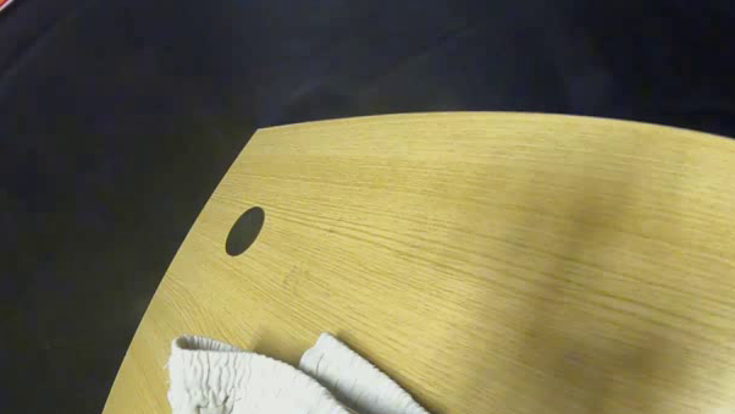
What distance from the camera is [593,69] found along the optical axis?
1.742 ft

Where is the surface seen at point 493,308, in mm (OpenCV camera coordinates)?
(60, 51, 170)

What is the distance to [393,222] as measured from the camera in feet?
0.82

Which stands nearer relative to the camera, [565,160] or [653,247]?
[653,247]

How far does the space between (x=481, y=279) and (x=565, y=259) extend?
44mm

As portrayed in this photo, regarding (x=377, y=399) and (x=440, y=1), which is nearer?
(x=377, y=399)

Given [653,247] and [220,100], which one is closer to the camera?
[653,247]

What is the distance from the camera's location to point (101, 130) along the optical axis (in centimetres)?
36.4

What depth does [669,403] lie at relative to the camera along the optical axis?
9.6 centimetres

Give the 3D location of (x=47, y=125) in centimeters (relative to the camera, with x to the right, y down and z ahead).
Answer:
(-33.5, -12.7, 31.2)

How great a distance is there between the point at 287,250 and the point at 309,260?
1.28 inches

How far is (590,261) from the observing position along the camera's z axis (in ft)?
0.51

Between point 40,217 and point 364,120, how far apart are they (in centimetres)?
36.3

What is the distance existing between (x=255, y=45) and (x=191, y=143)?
0.17 m

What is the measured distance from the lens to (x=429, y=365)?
0.556 feet

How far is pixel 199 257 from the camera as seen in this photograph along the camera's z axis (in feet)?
1.32

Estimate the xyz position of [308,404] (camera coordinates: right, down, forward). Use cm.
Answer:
(-2.8, 10.3, 15.9)

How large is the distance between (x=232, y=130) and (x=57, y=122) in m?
0.23

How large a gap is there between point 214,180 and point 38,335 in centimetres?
31.7

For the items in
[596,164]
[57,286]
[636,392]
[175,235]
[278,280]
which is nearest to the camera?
[636,392]

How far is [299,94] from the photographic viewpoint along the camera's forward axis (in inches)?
20.69

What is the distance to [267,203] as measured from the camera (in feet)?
1.22

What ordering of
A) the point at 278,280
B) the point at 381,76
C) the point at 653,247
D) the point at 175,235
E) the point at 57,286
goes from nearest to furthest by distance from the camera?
the point at 653,247 < the point at 278,280 < the point at 57,286 < the point at 175,235 < the point at 381,76
